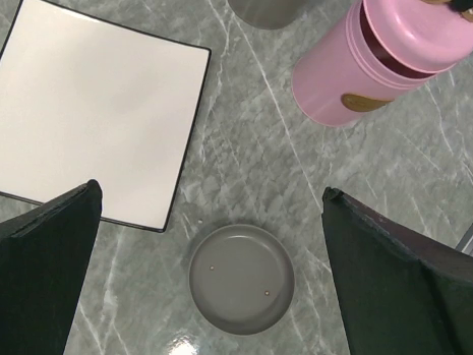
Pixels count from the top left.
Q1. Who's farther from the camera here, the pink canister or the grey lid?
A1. grey lid

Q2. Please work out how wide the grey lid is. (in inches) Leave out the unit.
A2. 4.4

